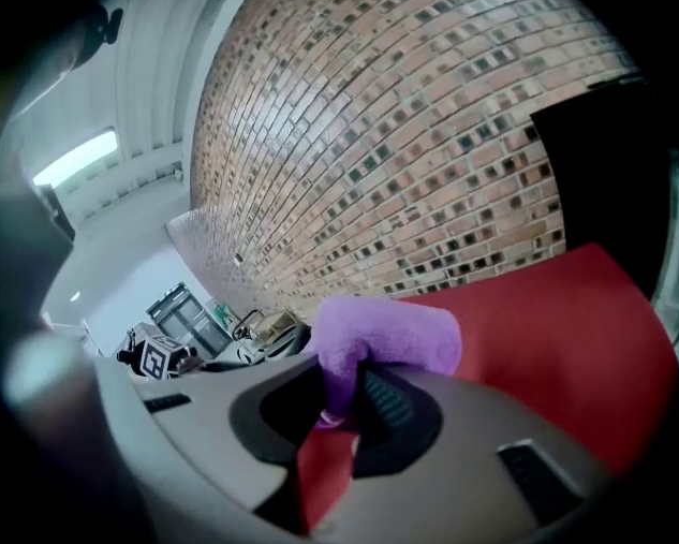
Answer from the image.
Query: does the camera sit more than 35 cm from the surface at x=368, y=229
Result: Yes.
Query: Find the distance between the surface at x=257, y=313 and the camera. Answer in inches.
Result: 84.8 in, roughly.
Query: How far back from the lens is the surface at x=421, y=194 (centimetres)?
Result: Maybe 50.2 cm.
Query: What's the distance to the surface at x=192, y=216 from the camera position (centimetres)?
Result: Depth: 173.7 cm.
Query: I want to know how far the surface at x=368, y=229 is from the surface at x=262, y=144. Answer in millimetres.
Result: Straight line: 709 mm.
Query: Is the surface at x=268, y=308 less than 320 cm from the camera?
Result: Yes.
